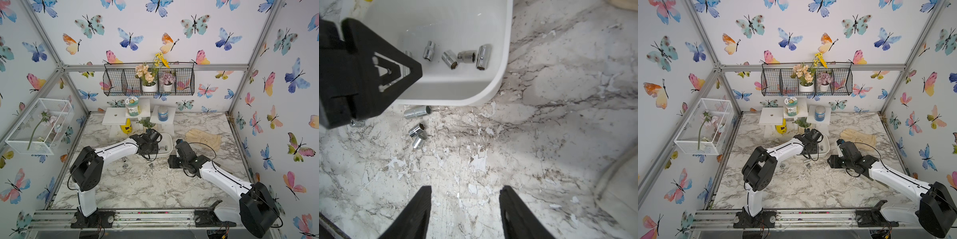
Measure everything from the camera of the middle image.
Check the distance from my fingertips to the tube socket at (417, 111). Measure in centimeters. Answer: Estimated at 16.5 centimeters.
